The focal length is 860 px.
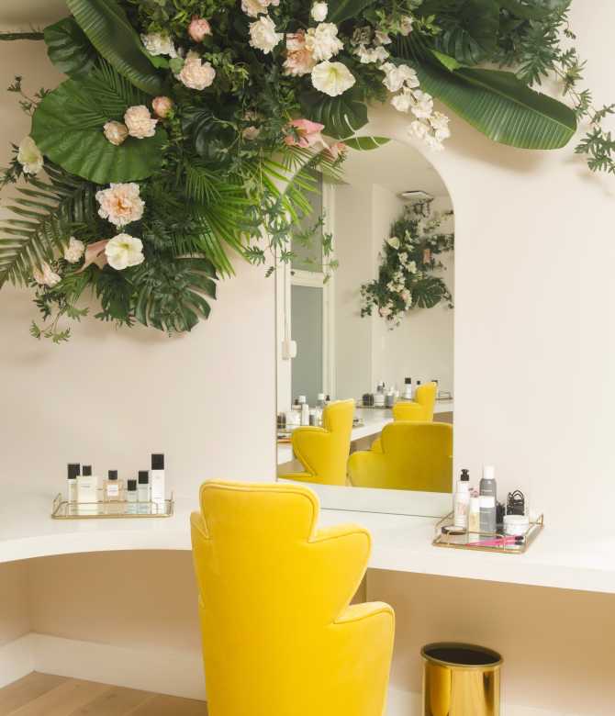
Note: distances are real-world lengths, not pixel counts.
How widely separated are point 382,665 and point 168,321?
1479mm

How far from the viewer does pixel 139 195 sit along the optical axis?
2938mm

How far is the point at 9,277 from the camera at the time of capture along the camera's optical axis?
313 centimetres

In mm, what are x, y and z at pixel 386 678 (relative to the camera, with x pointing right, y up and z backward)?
(217, -878, -2350)

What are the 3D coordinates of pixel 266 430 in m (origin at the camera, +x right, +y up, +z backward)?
(-0.15, -0.27, -3.19)

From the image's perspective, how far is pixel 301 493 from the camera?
2.10 meters

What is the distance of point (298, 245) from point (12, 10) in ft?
4.67

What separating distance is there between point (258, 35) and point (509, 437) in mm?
1496

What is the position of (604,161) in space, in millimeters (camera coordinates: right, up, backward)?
(904, 600, -2613)

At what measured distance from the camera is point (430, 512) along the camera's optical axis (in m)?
2.93

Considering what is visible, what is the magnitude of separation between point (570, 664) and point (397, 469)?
847 mm

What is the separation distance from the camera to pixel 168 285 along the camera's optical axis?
3.09 m

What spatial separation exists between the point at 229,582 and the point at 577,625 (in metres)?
1.28

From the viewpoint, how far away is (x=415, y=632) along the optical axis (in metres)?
3.04

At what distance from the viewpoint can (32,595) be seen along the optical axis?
3.78 m

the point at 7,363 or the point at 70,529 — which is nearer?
the point at 70,529

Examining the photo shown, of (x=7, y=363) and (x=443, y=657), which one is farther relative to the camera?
(x=7, y=363)

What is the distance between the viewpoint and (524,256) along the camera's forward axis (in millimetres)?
2775

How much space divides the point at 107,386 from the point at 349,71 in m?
1.58

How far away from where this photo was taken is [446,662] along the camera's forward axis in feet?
9.14
